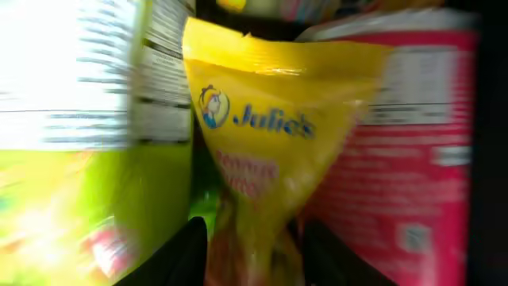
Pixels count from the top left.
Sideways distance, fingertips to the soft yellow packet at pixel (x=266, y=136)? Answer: Something like 5 mm right.
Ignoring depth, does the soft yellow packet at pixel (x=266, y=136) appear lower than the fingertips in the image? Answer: No.
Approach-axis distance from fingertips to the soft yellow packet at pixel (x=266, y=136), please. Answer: Around 8 mm forward.
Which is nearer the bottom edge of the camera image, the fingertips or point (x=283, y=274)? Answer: Point (x=283, y=274) is closer to the bottom edge than the fingertips.
